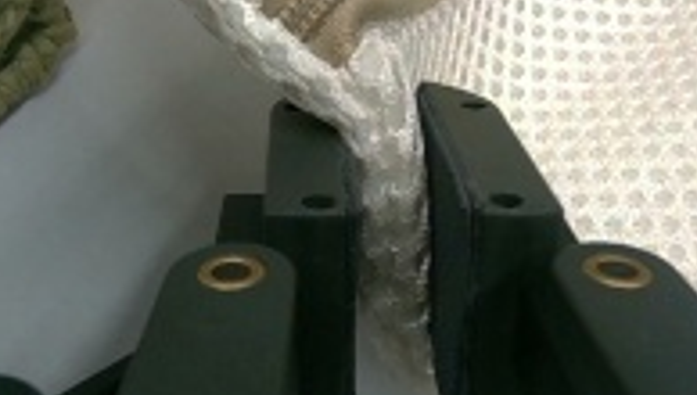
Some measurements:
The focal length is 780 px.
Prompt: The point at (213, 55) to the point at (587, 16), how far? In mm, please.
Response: 64 millimetres.

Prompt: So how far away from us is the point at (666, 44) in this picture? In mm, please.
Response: 132 millimetres.

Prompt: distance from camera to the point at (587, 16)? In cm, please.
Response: 13.4 centimetres.

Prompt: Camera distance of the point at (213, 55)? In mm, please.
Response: 132 millimetres.

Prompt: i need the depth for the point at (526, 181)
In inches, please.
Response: 3.2 inches.

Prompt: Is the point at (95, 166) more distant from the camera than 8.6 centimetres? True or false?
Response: True.

